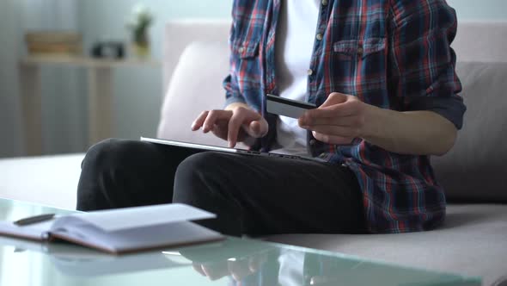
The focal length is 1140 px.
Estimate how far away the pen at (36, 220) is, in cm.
159.3
